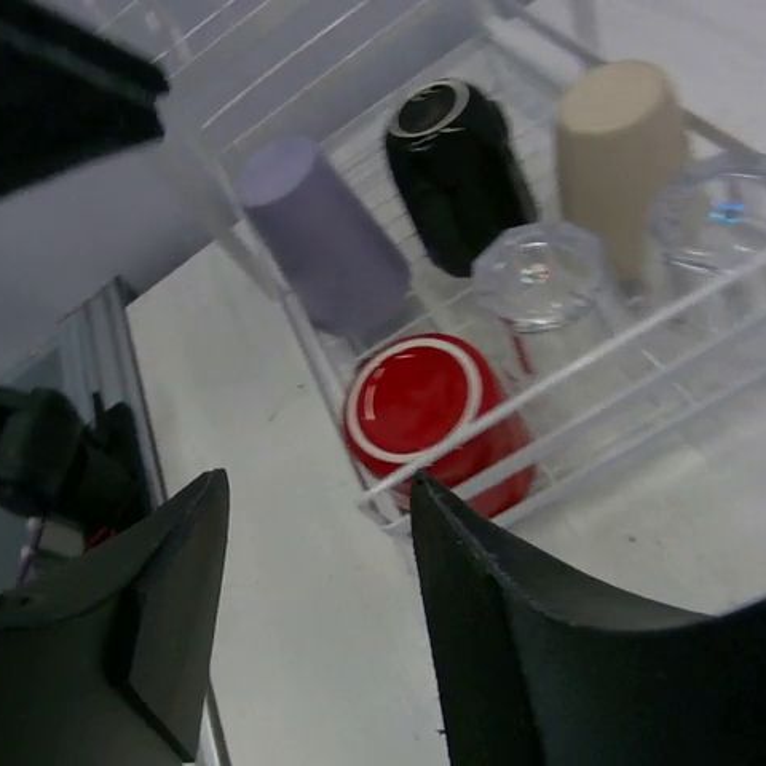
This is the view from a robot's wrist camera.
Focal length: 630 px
After a pan to centre the beige cup that goes twice as far as needed, on which side of centre does the beige cup end up, left or right? Left.
Pushing the beige cup from its right side in the image, would it travel toward the middle or the edge of the photo? The middle.
